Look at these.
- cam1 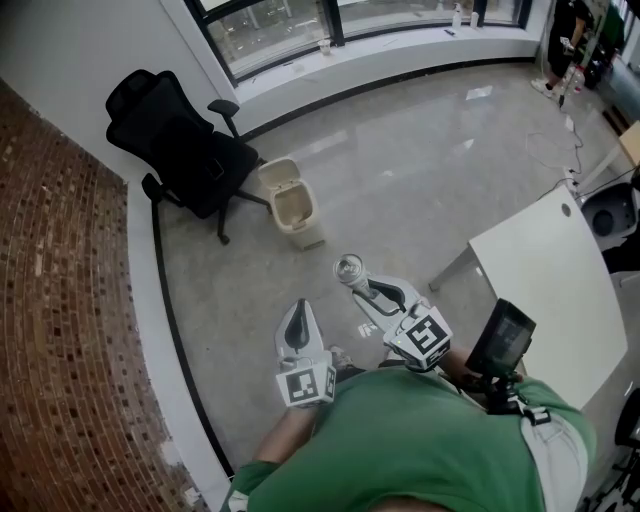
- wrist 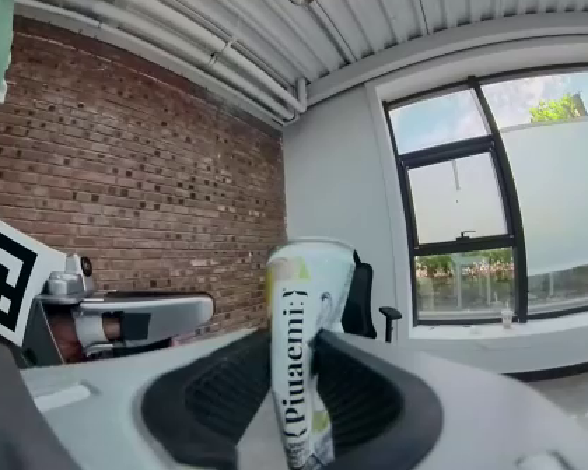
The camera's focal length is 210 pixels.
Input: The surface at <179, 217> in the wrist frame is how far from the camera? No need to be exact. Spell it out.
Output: One hundred twenty-seven centimetres
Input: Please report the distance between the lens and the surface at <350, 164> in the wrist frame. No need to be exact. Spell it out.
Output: One hundred seventy-seven centimetres
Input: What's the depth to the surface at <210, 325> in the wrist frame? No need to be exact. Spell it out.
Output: One hundred thirty-six centimetres
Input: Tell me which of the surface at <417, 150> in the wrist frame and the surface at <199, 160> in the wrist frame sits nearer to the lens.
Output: The surface at <199, 160> in the wrist frame
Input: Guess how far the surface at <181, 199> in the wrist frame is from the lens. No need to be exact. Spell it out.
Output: One hundred twenty-eight centimetres
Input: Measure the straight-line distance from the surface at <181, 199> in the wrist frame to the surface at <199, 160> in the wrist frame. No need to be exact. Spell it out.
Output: Thirty-four centimetres
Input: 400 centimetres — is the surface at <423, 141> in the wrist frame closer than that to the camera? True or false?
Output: True
